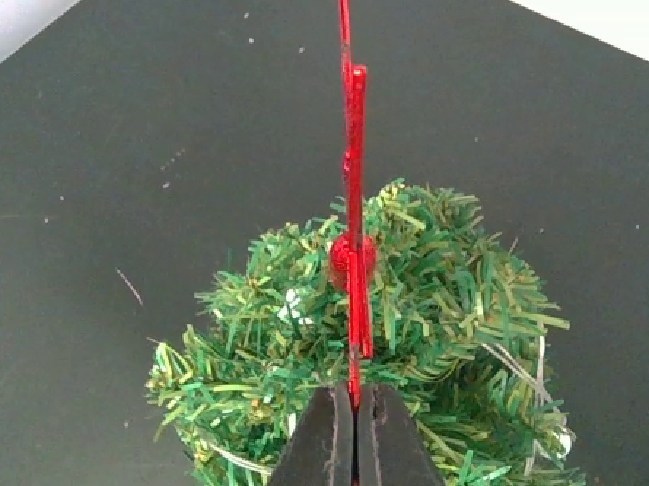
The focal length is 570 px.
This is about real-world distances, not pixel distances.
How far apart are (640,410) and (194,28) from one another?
564 millimetres

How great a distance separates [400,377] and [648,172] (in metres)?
0.417

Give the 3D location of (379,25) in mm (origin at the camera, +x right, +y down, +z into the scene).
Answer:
(60, -235, 606)

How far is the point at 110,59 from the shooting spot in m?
0.619

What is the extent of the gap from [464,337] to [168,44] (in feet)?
1.765

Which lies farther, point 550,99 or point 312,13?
point 312,13

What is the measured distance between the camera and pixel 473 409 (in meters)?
0.233

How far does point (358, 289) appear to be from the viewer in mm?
114

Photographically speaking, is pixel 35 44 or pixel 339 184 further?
pixel 35 44

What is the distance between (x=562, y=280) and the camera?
18.40 inches

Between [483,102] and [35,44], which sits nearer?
[483,102]

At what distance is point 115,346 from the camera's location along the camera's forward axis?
478 mm

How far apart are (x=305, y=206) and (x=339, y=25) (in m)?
0.226

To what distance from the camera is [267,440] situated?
0.707 ft

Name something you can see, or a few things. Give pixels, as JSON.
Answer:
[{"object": "flat red ornament", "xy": [353, 155]}]

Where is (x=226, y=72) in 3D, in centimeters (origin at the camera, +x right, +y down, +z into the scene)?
(-10.3, -18.0, 59.5)

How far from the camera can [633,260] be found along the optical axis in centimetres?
46.9

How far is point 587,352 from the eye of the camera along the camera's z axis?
442mm
